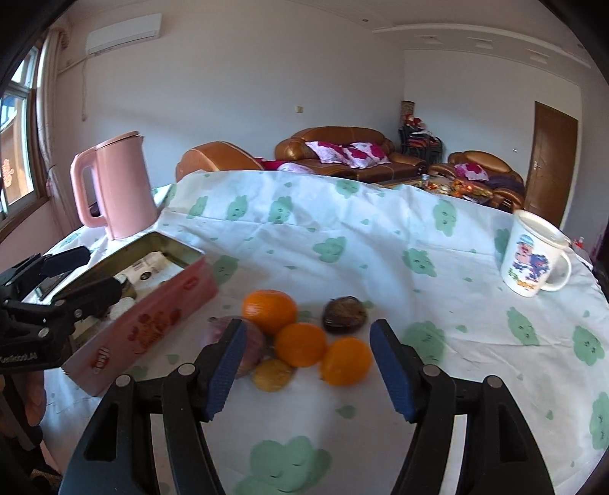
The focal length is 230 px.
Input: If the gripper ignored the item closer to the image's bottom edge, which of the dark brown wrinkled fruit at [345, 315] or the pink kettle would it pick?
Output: The pink kettle
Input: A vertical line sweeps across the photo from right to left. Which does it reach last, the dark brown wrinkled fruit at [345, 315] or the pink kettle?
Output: The pink kettle
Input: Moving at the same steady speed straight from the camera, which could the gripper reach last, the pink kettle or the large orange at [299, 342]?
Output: The pink kettle
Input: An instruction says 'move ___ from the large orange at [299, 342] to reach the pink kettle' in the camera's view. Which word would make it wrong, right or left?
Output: Right
